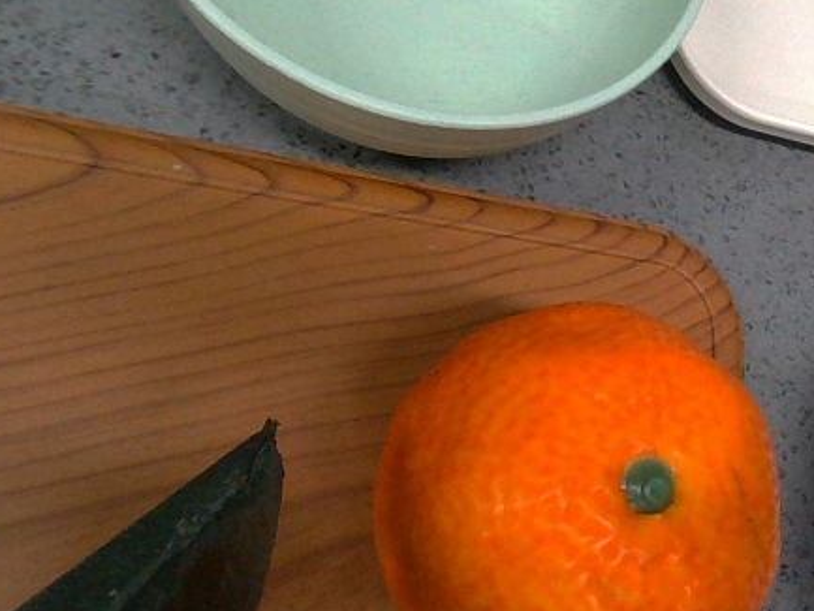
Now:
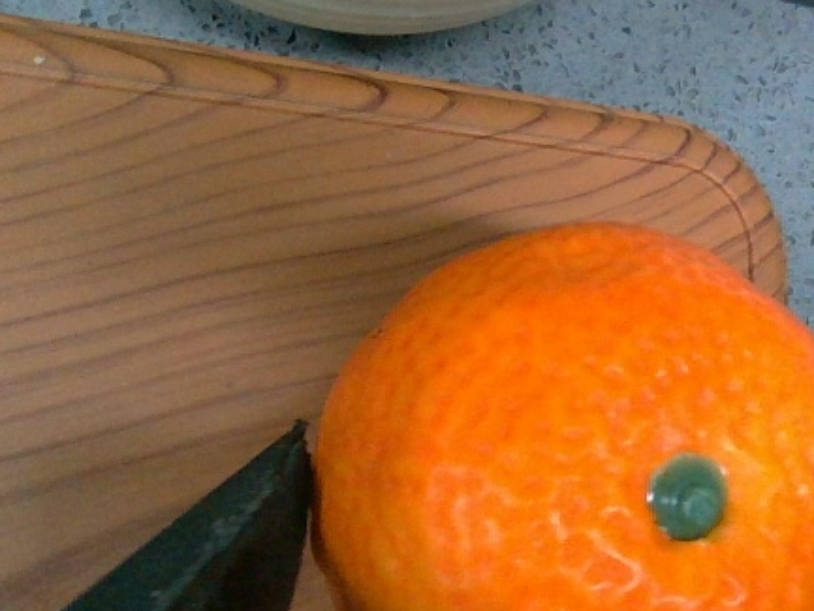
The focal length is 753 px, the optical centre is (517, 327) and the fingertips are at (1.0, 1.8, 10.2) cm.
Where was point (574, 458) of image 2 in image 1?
[573, 453]
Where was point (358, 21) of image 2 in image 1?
[410, 148]
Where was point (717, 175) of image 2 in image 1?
[687, 272]
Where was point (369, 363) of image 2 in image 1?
[432, 392]
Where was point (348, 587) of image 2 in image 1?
[412, 543]
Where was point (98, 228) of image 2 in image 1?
[211, 294]
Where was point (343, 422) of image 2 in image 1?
[411, 430]
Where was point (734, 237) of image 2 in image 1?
[700, 321]
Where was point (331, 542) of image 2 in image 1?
[401, 515]
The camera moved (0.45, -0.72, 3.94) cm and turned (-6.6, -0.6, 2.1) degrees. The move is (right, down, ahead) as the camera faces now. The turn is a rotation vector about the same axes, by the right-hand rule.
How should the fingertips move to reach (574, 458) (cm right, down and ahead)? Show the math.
Same point in image 1: (573, 453)
Lens distortion: small
With the camera's turn undone = (573, 453) rotated by (6.6, 0.6, -2.1) degrees = (583, 363)
Disparity in y = 363 − 458 = -95 px
Pixels from centre = 363 − 327 = 36 px
Depth = (focal length × move down − pixels from centre × move ahead) / disparity = (753 × (-0.72) − 36 × 3.94) / (-95) = (-542.16 − 141.84) / (-95) = -684 / (-95) = 7.2 cm
Right of the camera = (x − centre x) × depth / focal length = (574 − 517) × 7.2 / 753 = 0.5 cm
Down from the camera = (y − centre y) × depth / focal length = (458 − 327) × 7.2 / 753 = 1.3 cm
Offset = (right, down, depth) − fingertips = (0.5, 1.3, 7.2) − (1.0, 1.8, 10.2) = (-0.5, -0.5, -3.0) cm
Would closing now pinch that exact spot? no
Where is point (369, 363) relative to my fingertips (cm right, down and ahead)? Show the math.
Same point in image 1: (432, 392)
Lens distortion: small
With the camera's turn undone = (432, 392) rotated by (6.6, 0.6, -2.1) degrees = (441, 308)
Disparity in x = 441 − 369 = 72 px
Pixels from centre = 441 − 517 = -76 px
Depth = (focal length × move right − pixels from centre × move ahead) / disparity = (753 × 0.45 − (-76) × 3.94) / 72 = (338.85 − (-299.44)) / 72 = 638.29 / 72 = 8.9 cm
Right of the camera = (x − centre x) × depth / focal length = (369 − 517) × 8.9 / 753 = -1.7 cm
Down from the camera = (y − centre y) × depth / focal length = (363 − 327) × 8.9 / 753 = 0.4 cm
Offset = (right, down, depth) − fingertips = (-1.7, 0.4, 8.9) − (1.0, 1.8, 10.2) = (-2.7, -1.4, -1.3) cm
Would closing now pinch that exact spot? no
